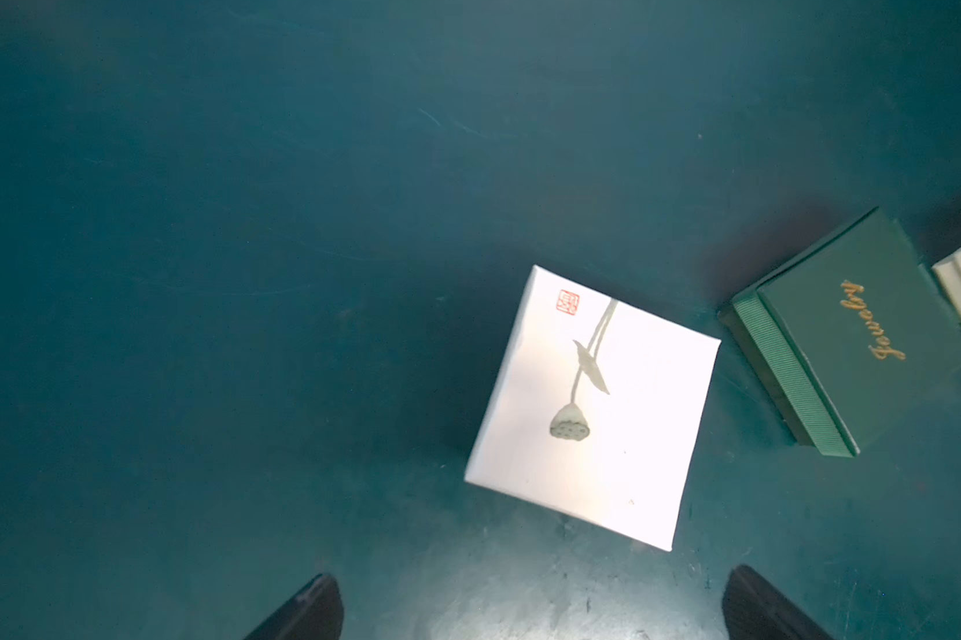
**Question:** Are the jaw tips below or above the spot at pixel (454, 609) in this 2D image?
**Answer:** Above.

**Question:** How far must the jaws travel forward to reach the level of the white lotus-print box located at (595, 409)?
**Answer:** 7.0 centimetres.

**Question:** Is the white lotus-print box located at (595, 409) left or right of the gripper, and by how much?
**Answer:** Right: 2.6 centimetres.

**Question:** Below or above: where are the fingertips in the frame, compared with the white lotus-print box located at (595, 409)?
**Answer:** Below.

